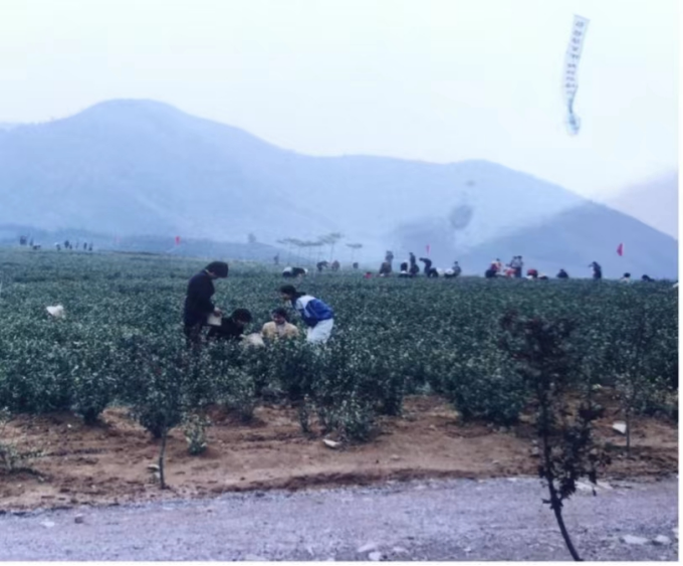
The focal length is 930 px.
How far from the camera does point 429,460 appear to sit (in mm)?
8117

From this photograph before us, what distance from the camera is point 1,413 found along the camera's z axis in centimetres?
912

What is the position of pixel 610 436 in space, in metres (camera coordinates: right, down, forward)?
(2.66, 1.52, 9.23)

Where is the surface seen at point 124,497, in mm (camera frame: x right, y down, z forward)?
(-1653, 1626, 7082)

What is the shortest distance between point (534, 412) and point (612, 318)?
25.7ft

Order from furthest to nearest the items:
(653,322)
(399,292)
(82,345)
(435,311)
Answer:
1. (399,292)
2. (435,311)
3. (653,322)
4. (82,345)

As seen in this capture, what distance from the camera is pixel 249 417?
30.9ft

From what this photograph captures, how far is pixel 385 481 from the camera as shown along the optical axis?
754 cm

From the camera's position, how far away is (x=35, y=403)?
31.2 feet

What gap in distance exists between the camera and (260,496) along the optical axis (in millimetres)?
7090

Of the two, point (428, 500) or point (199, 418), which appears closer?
point (428, 500)

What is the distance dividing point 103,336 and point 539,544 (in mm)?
7740

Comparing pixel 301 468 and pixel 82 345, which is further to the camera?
pixel 82 345

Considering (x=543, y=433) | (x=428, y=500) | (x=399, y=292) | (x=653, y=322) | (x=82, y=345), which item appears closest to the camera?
(x=543, y=433)

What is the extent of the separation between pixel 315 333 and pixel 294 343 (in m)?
1.43

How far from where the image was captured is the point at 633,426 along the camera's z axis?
376 inches

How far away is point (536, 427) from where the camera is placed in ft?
19.5

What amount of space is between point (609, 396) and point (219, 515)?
19.7 feet

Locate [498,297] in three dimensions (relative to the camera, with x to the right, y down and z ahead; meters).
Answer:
(4.16, 0.37, 24.64)

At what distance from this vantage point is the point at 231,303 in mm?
20422

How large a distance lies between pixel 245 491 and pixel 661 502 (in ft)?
10.6

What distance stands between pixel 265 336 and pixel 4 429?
3.60 meters

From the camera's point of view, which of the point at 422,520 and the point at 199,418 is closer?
the point at 422,520
